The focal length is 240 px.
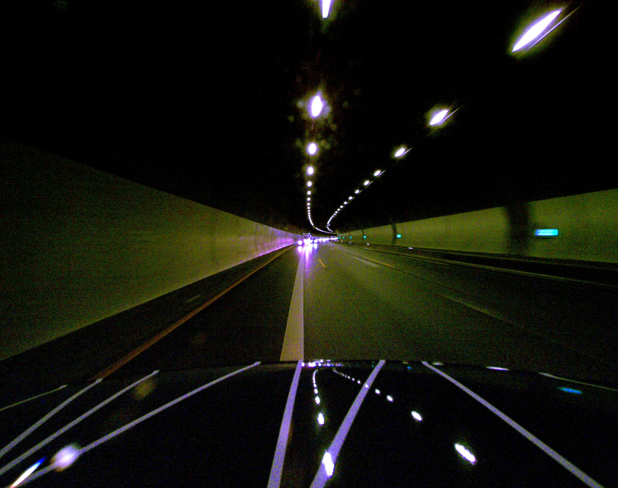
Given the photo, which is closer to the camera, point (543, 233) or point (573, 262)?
point (573, 262)

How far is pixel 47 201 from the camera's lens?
3.80 m

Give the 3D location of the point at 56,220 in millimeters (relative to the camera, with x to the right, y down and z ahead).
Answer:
(-4340, -403, 3997)

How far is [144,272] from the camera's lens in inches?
247

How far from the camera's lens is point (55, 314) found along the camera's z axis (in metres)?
3.89

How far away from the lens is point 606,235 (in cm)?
1040

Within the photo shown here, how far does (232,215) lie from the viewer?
43.6 ft

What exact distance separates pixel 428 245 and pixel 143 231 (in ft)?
80.8

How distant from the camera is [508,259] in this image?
14702 mm

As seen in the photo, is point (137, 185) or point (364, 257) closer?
point (137, 185)

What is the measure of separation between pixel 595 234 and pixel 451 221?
10.1m

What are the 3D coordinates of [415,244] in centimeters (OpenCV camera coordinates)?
(1199, 4, 2756)

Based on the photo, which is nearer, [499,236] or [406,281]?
[406,281]

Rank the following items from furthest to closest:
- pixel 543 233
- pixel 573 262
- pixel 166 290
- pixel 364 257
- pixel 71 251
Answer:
pixel 364 257
pixel 543 233
pixel 573 262
pixel 166 290
pixel 71 251

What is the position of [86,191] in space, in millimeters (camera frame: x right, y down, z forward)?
(-4243, -1004, 4447)

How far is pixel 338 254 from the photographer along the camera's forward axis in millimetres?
24203

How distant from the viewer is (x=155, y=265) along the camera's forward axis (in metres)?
6.75

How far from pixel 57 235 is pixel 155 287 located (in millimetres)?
2827

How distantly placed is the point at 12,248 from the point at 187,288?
4.93m

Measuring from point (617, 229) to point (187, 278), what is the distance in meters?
16.8

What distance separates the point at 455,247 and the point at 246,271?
17.4m

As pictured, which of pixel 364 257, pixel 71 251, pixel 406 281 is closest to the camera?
pixel 71 251

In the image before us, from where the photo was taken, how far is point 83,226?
4.50 meters
